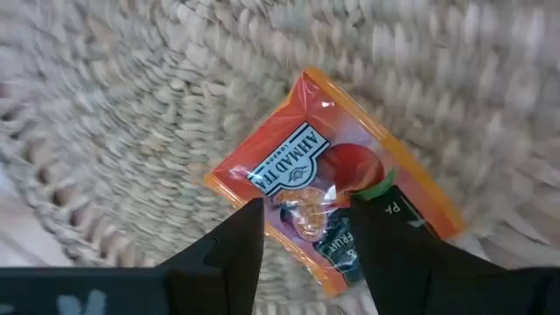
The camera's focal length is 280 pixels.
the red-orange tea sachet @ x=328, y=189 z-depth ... 99 millimeters
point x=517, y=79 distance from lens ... 79 millimeters
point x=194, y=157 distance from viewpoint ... 130 millimeters
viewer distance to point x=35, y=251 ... 221 millimeters
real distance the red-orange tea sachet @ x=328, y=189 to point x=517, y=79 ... 63 millimeters
